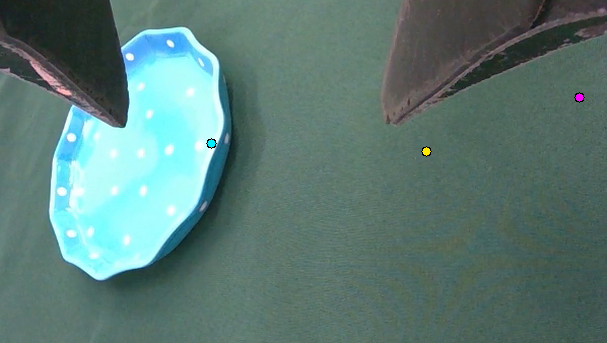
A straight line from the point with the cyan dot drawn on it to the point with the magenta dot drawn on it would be 0.197 m long.
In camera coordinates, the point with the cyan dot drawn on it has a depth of 0.286 m.
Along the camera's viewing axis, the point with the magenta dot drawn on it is 0.197 m out.
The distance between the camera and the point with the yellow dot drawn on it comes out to 0.225 m.
